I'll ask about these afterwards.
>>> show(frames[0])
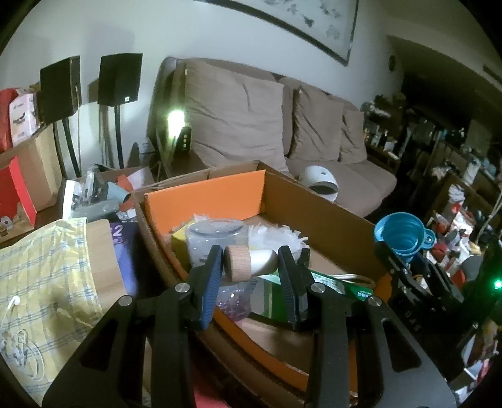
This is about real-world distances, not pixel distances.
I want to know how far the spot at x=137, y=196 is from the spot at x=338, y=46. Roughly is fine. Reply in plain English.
The direct distance between the spot at x=137, y=196 and the spot at x=338, y=46 works out to 1990 millimeters.
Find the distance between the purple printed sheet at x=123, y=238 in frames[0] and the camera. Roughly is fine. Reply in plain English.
The camera sees the purple printed sheet at x=123, y=238 in frames[0] at a depth of 246 millimeters.
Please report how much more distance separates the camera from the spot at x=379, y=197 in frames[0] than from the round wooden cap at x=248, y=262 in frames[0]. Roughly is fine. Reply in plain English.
The depth of the spot at x=379, y=197 in frames[0] exceeds that of the round wooden cap at x=248, y=262 in frames[0] by 988 millimeters.
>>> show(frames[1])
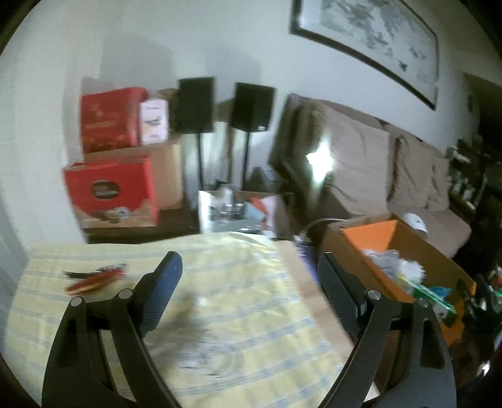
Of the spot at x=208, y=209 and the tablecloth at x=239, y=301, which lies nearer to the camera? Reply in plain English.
Of the tablecloth at x=239, y=301 and the spot at x=208, y=209, the one nearer the lens is the tablecloth at x=239, y=301.
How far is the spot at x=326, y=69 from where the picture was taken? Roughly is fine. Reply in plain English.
Along the camera's viewing axis, the spot at x=326, y=69 is 878 millimeters out.
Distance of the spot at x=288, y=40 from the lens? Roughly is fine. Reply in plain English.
From where the picture was taken, the spot at x=288, y=40 is about 769 millimeters away.
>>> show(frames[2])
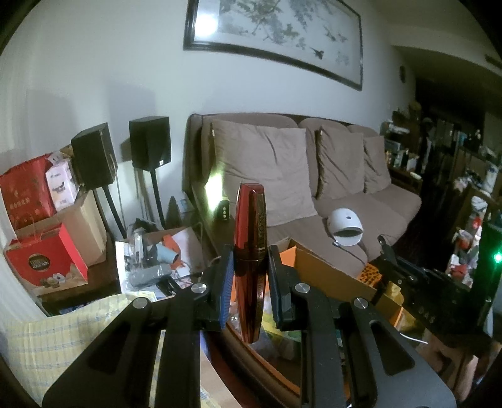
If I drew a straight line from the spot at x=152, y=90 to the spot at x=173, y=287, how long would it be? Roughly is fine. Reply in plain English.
The actual distance between the spot at x=152, y=90 and the spot at x=173, y=287 is close to 904 millimeters.
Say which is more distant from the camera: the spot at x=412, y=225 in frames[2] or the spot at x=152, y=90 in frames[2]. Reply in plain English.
Comparing the spot at x=412, y=225 in frames[2] with the spot at x=152, y=90 in frames[2], the object at greater depth is the spot at x=412, y=225 in frames[2].
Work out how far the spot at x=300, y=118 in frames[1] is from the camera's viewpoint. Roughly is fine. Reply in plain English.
The depth of the spot at x=300, y=118 in frames[1] is 900 millimeters.
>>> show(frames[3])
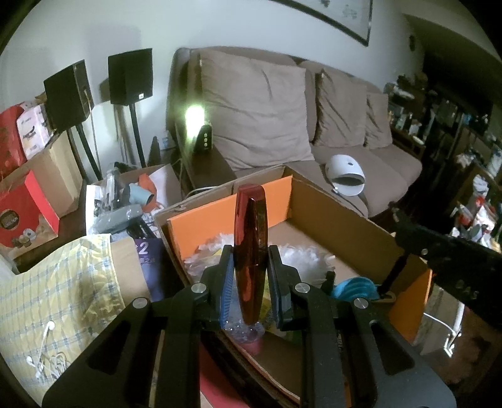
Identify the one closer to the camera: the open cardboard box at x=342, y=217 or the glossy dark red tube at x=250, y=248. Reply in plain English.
Between the open cardboard box at x=342, y=217 and the glossy dark red tube at x=250, y=248, the one more in the foreground is the glossy dark red tube.
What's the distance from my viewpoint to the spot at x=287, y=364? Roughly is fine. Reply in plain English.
The photo places the spot at x=287, y=364 at a depth of 167 millimeters.
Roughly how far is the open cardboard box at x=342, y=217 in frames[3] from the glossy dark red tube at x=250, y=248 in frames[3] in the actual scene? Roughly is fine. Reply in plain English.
Measured in 3D, the distance from the open cardboard box at x=342, y=217 in frames[3] to the glossy dark red tube at x=250, y=248 in frames[3] is 243 millimeters.
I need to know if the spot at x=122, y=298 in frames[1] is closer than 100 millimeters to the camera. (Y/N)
Y
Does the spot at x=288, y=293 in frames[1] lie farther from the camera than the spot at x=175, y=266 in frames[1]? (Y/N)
Y
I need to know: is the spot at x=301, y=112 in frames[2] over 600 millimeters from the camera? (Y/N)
Y
